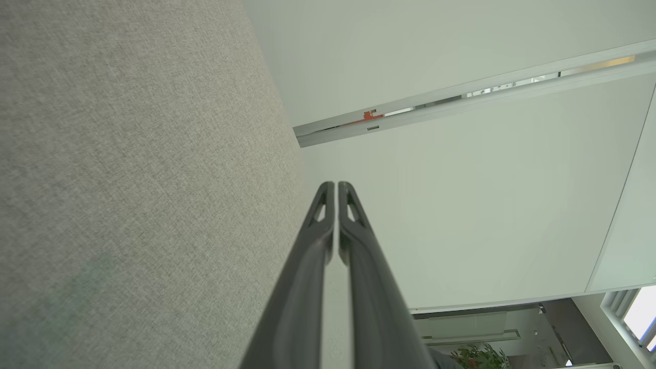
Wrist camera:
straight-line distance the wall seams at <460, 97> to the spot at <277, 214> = 62.3 centimeters
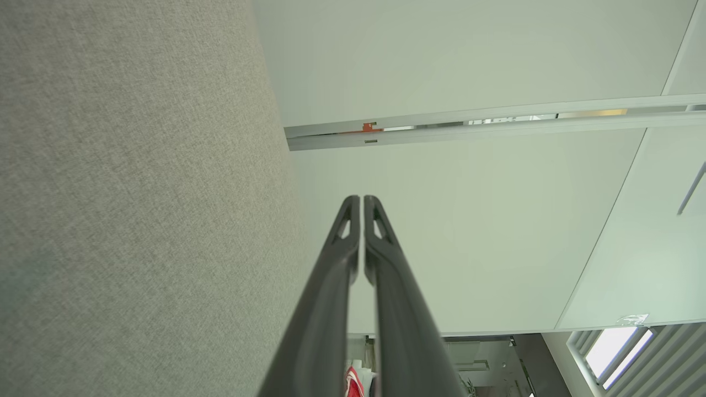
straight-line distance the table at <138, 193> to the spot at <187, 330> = 10.4 centimeters
